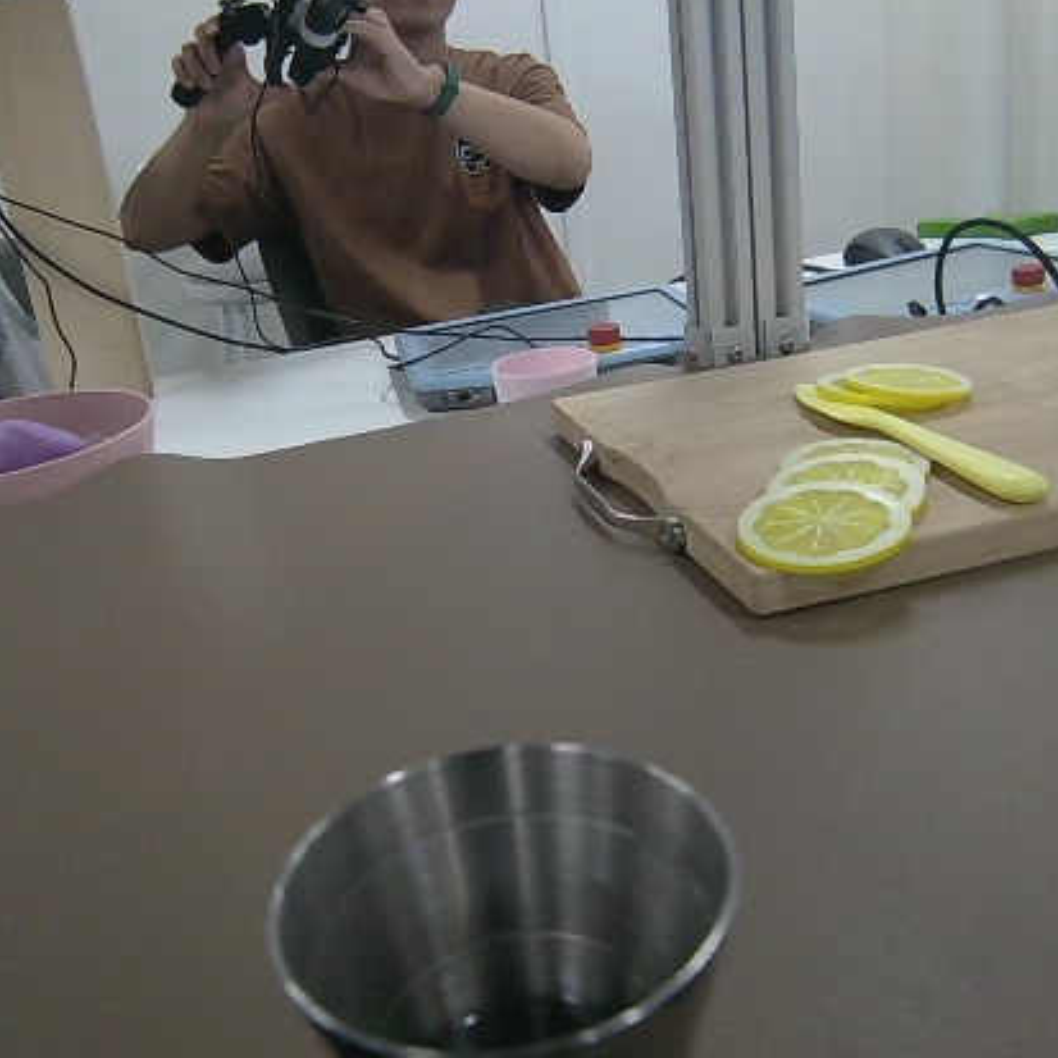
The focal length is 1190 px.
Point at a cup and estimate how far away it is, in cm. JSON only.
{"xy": [523, 903], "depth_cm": 24.1}
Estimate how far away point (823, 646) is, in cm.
38.2
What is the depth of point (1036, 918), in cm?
26.2
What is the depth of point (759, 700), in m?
0.358
